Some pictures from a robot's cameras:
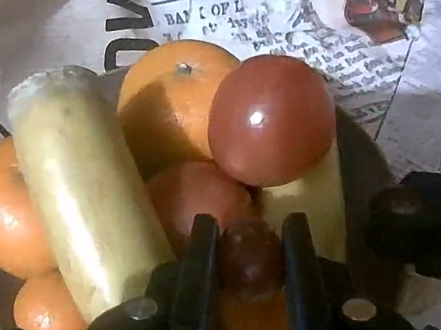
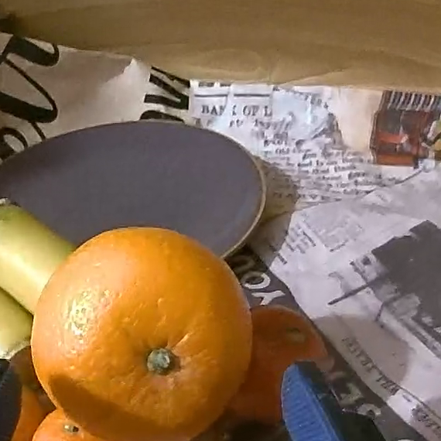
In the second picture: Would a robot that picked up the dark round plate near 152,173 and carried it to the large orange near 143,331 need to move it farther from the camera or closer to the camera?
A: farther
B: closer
B: closer
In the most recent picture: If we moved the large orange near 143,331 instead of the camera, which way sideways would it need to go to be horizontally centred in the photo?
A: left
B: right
B: right
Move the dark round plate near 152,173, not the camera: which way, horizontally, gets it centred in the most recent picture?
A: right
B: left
A: right
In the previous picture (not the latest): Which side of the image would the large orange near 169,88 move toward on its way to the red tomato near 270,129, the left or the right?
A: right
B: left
A: right
